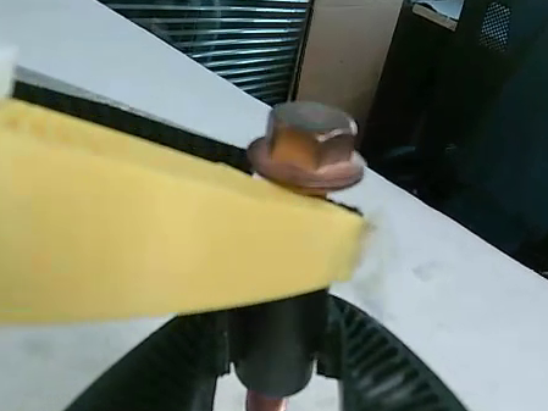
Input: Compared with point (x=227, y=340), is point (x=421, y=290) farther from the camera?
Output: Yes
Input: Which one is closer up, point (x=103, y=353) or point (x=348, y=29)?
Output: Point (x=103, y=353)
Input: What's the z-distance of point (x=335, y=81) from the camera?
Output: 118.5 cm
Input: What's the camera depth reading for point (x=245, y=368)?
Output: 11.8 cm
Input: Say the depth of point (x=120, y=126).
Output: 11.2 cm
